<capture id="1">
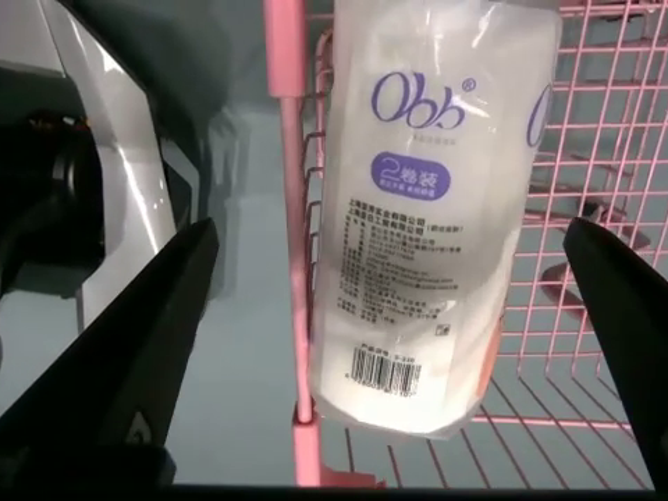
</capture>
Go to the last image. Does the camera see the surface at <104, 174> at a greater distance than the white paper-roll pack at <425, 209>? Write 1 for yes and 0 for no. 1
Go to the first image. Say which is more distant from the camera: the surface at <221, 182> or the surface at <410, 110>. The surface at <221, 182>.
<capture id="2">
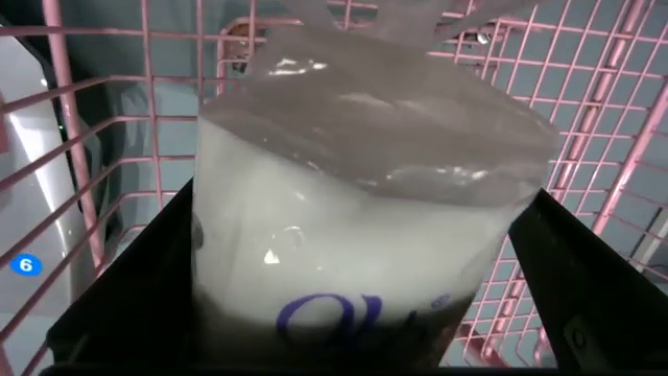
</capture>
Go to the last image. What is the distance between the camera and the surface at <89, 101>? 0.67 meters.
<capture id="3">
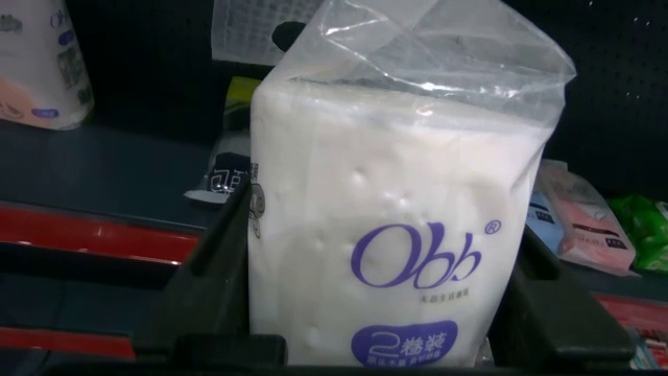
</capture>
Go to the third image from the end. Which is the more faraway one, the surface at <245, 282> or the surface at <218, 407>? The surface at <218, 407>.
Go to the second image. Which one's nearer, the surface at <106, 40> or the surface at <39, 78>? The surface at <39, 78>.
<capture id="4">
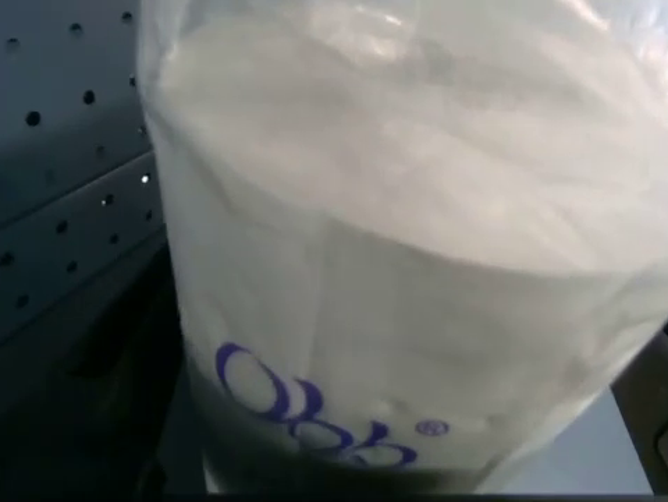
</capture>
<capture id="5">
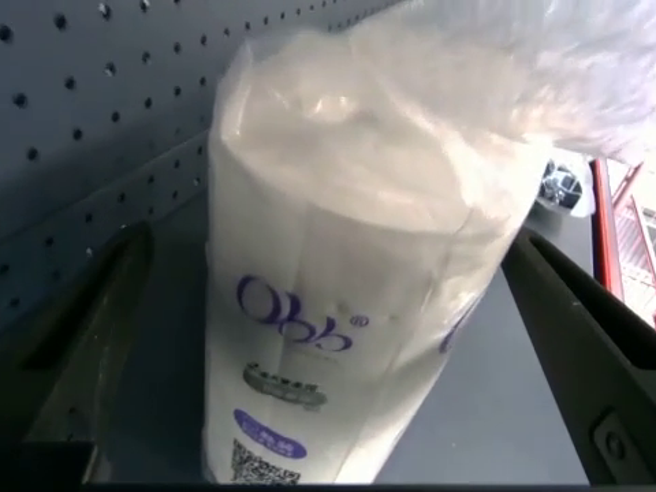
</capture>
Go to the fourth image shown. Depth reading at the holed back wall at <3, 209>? 0.18 meters.
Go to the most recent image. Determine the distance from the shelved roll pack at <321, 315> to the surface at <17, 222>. 0.18 meters.
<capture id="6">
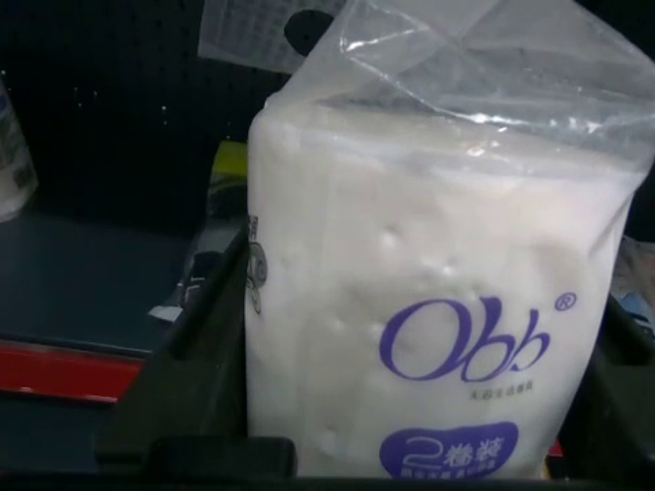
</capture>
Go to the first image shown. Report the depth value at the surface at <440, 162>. 0.13 meters.
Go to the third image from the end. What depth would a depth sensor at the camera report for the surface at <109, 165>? 0.22 meters.
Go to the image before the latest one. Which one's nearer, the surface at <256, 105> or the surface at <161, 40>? The surface at <256, 105>.
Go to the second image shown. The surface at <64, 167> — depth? 0.56 meters.
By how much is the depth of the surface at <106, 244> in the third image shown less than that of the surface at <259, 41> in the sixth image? 0.10 meters.
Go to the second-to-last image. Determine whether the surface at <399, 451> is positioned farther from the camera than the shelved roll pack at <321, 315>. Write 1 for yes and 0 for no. 1
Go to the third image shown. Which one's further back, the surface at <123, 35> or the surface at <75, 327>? The surface at <75, 327>.
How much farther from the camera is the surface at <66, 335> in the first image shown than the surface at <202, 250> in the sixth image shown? 0.61 meters.
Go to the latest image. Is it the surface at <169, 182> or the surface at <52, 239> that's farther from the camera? The surface at <169, 182>.
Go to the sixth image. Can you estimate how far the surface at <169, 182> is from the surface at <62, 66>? 0.17 meters.
